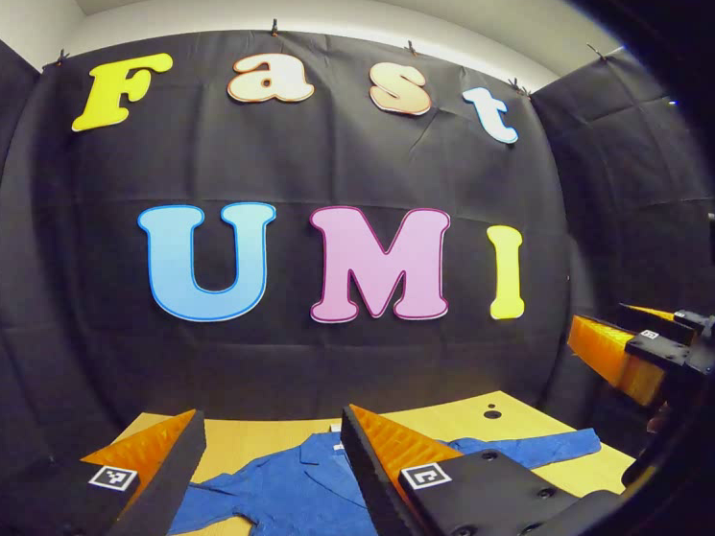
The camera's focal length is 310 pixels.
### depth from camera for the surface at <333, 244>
I'd estimate 0.726 m.

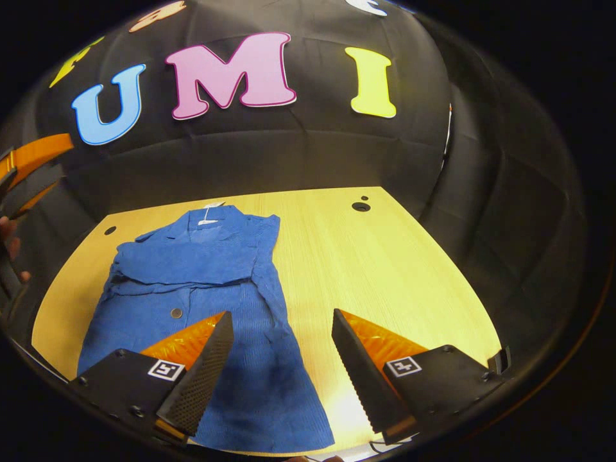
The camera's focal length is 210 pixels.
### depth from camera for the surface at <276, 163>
I'd estimate 0.604 m.

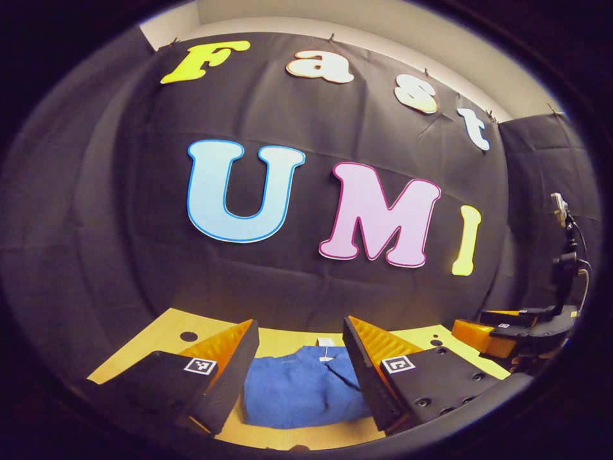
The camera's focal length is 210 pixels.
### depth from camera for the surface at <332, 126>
I'd estimate 0.491 m.

